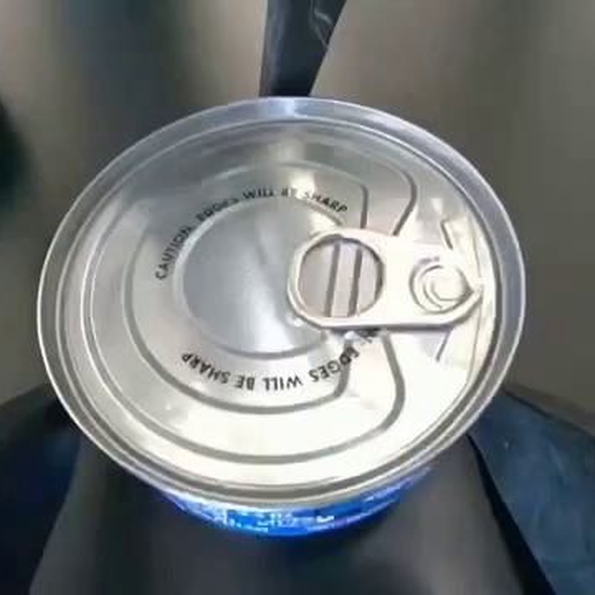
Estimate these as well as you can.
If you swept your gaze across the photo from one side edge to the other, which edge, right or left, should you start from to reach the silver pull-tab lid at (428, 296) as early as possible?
Right
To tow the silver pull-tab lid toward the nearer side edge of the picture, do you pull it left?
No
